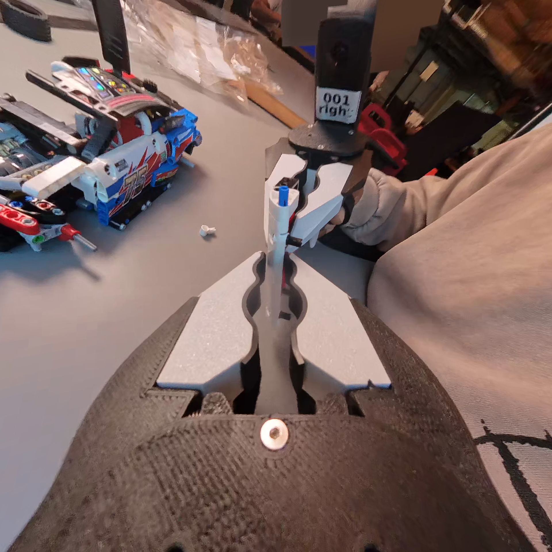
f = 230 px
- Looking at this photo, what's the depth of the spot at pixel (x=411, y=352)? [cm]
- 7.4 cm
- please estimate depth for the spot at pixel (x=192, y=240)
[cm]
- 22.4 cm
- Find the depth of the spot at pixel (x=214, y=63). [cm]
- 45.6 cm
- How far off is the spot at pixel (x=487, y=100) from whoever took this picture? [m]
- 4.483 m
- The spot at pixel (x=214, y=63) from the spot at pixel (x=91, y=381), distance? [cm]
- 57.8 cm
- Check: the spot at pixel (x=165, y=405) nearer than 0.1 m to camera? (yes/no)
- yes
